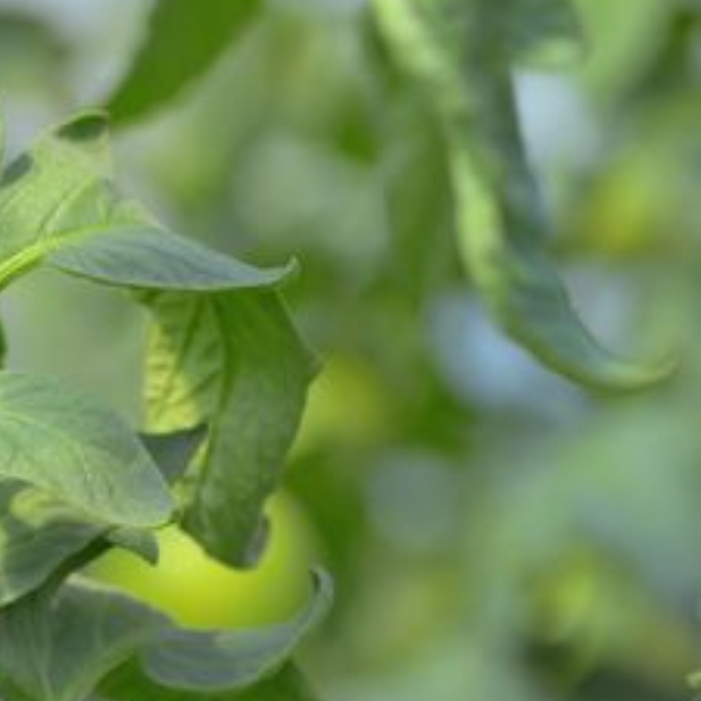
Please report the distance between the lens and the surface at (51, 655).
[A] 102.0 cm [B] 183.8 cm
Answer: [A] 102.0 cm
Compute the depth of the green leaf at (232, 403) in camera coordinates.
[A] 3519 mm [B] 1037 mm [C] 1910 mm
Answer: [B] 1037 mm
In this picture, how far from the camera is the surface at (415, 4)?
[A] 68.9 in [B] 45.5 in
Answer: [B] 45.5 in
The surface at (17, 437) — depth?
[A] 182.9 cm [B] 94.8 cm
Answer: [B] 94.8 cm
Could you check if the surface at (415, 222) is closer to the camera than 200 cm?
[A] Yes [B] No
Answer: [A] Yes
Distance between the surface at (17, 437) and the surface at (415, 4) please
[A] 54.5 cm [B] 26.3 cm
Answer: [B] 26.3 cm
